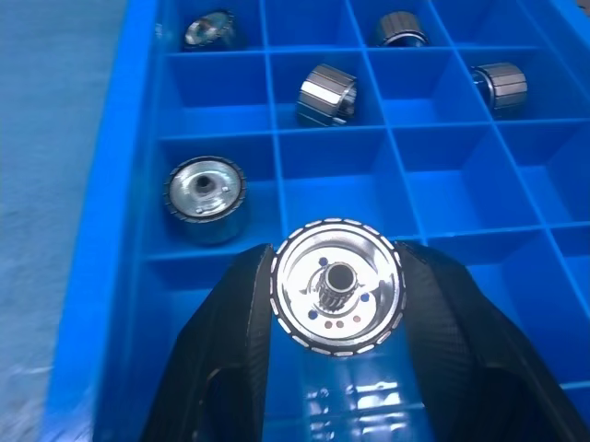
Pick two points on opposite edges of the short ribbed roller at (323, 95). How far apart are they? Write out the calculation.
Actual size: about 3.0 cm
Endpoints: (299, 92), (355, 99)
Size in pixels = sqrt((355 - 299)^2 + (99 - 92)^2) = 56 px
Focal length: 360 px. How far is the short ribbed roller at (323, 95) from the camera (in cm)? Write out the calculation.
Depth = focal length * actual size / size in pixels = 360 * 3.0 / 56 = 19.3 cm
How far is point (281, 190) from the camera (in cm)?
15.2
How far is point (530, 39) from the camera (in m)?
0.21
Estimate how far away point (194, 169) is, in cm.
16.1
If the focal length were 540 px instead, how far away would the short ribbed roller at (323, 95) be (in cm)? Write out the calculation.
Depth = focal length * actual size / size in pixels = 540 * 3.0 / 56 = 28.9 cm
